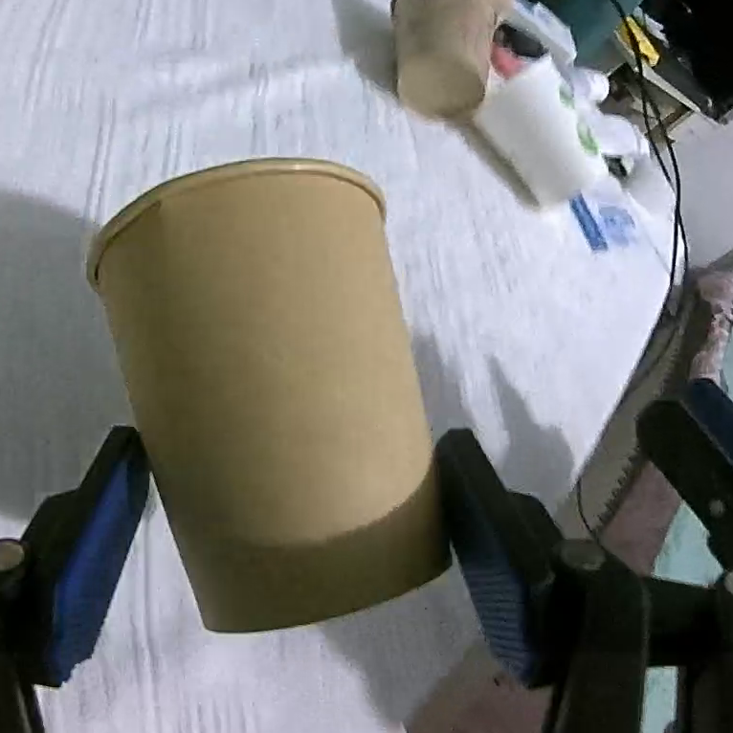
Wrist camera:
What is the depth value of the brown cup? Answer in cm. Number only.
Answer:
9.4
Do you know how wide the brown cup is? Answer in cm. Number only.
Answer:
5.4
